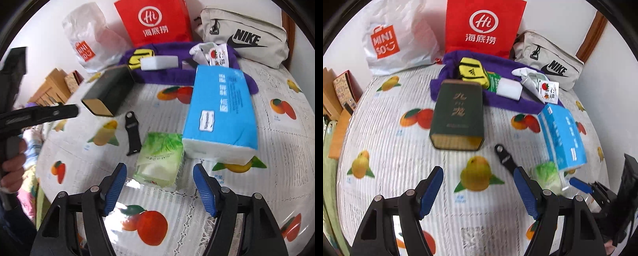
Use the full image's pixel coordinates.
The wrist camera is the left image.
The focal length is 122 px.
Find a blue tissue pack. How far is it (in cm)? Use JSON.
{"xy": [222, 110], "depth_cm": 12.3}
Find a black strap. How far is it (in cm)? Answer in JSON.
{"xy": [133, 134], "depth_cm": 21.2}
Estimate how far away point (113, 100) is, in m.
0.236
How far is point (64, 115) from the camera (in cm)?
11.8
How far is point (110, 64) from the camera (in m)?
0.414
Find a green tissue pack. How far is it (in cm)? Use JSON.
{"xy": [160, 157], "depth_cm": 14.9}
